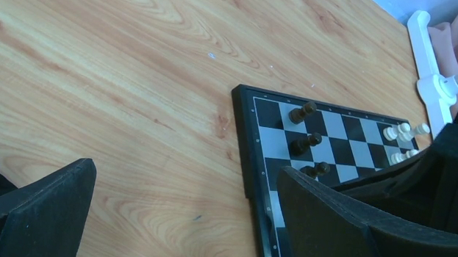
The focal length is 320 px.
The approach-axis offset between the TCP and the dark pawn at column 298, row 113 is 0.141 m.
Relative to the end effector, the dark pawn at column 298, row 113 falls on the right.
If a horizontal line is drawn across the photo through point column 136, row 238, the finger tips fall above it.
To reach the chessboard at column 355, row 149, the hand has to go right.
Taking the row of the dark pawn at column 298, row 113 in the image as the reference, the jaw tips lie below it.
